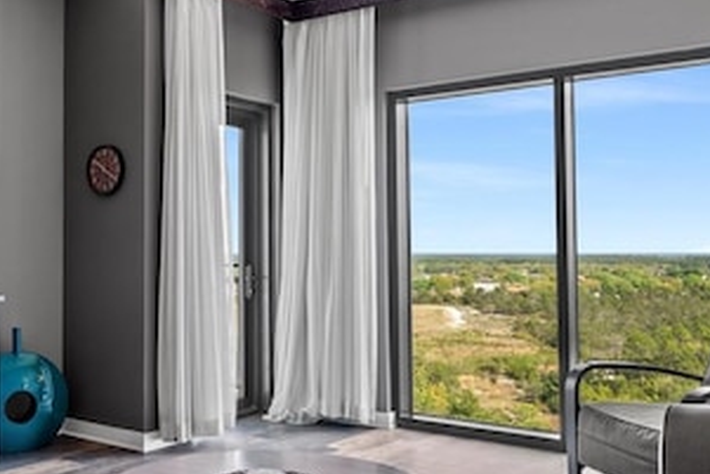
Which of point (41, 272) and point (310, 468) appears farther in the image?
point (41, 272)

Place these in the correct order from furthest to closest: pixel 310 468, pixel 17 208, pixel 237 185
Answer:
1. pixel 237 185
2. pixel 17 208
3. pixel 310 468

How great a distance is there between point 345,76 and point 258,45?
616 millimetres

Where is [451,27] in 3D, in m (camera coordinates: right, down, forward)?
(0.53, -1.23, 5.05)

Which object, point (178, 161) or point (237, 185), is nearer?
point (178, 161)

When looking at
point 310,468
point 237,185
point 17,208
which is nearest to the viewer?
point 310,468

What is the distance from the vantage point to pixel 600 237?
15.4 feet

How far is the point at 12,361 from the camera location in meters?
4.15

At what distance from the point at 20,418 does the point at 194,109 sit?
1966mm

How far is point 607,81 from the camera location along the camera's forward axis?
15.5ft

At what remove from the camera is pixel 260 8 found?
520 cm

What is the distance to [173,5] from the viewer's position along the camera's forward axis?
4.56 metres

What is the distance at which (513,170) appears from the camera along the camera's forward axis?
197 inches

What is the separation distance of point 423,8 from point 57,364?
3068 millimetres

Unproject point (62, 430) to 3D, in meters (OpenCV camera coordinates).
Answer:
(-1.74, 1.15, 4.64)

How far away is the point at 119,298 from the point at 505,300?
223cm

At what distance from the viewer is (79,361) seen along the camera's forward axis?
464 cm

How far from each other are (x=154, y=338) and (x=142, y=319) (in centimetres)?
13

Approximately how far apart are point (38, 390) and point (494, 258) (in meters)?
2.71

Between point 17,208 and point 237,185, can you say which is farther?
point 237,185

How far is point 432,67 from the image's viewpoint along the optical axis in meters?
5.11

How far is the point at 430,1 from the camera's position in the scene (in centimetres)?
512

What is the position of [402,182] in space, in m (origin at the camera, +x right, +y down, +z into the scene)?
(0.27, -0.34, 5.30)
